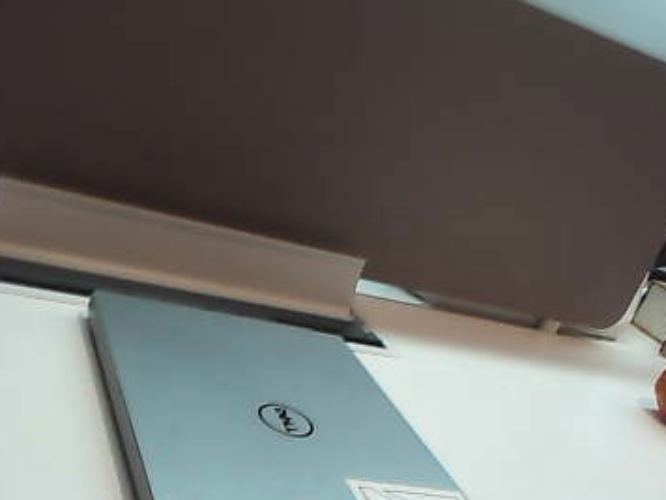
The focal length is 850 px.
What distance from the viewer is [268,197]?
87.6 cm

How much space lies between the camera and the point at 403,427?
638 millimetres

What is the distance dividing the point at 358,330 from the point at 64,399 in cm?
38.5

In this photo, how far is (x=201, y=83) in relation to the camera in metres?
0.805

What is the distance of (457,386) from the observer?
814mm

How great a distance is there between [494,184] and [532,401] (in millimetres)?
256

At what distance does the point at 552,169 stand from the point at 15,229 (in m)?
0.586

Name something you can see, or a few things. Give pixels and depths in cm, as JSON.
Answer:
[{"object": "silver laptop", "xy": [274, 444], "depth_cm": 54.1}]

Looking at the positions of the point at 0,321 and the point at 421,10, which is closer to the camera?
the point at 0,321

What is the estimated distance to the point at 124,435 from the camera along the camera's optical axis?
0.504 meters

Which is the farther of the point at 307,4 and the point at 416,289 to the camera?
the point at 416,289

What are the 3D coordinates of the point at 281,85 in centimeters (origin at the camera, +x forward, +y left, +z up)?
(83.2, 5.0, 15.8)

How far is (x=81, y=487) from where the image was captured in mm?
462

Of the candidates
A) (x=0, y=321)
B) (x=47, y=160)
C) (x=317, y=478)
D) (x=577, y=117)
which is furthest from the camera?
(x=577, y=117)

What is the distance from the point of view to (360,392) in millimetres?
670

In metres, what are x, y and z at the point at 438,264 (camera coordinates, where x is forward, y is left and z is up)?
(0.986, -0.122, -0.018)

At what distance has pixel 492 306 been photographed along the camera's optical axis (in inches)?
41.08

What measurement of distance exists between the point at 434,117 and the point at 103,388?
1.590 ft
